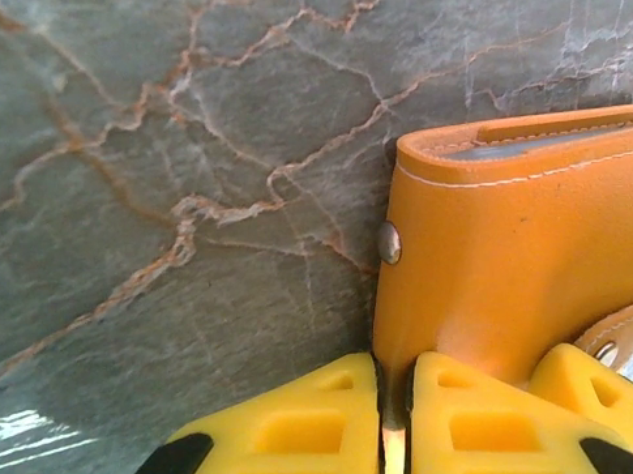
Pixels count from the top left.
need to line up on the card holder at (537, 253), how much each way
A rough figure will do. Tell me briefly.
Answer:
Slide 1 inch right and 1 inch up.
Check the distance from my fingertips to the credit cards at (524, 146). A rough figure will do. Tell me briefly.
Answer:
The fingertips are 2 inches from the credit cards at (524, 146).
